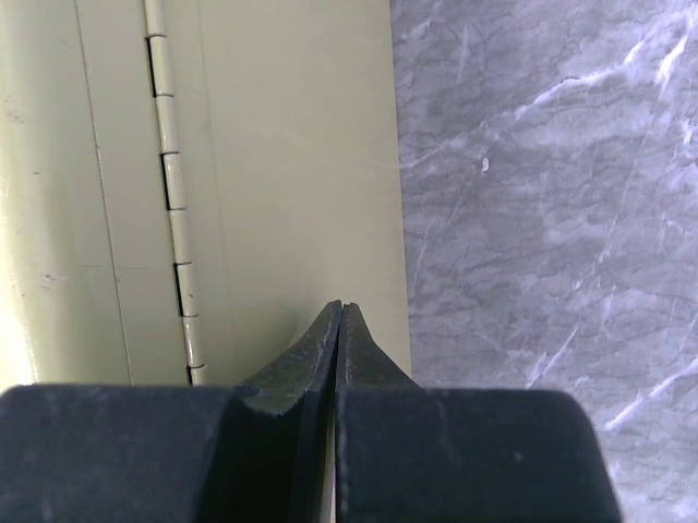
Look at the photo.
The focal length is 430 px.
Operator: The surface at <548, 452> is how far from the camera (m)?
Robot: About 0.031 m
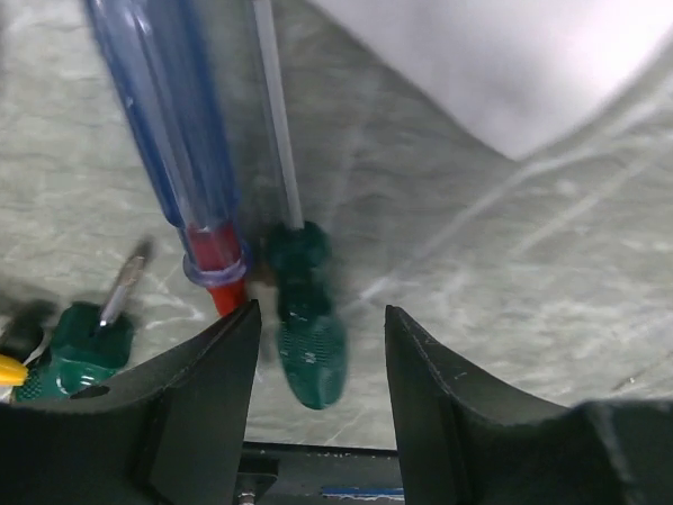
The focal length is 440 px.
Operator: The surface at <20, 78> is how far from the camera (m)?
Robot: About 0.102 m
